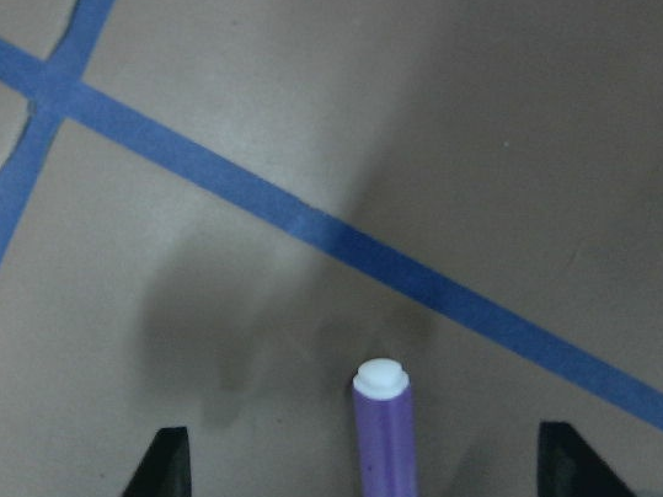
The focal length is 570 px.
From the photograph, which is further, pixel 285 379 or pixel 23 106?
pixel 285 379

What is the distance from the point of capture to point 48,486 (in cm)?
17.2

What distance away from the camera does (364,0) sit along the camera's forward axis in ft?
0.453

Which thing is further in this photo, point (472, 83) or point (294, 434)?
point (294, 434)

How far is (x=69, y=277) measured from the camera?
15.5 cm

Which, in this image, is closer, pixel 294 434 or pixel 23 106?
pixel 23 106

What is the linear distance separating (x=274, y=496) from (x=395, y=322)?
0.066 metres

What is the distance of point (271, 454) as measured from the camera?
6.71 inches

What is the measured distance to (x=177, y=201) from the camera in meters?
0.150

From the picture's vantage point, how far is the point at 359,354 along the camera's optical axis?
0.534 ft

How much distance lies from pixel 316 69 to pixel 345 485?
0.395 feet

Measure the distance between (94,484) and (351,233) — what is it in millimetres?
109

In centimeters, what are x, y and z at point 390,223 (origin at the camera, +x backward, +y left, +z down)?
(-15.3, -1.6, -0.7)

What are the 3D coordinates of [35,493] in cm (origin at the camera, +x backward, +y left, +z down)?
(-17.3, 9.0, 7.5)

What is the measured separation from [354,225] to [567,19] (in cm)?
7.3

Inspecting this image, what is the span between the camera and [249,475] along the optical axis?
0.172 m

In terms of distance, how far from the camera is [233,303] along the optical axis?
0.158 meters

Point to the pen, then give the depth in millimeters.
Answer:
(386, 444), 158 millimeters
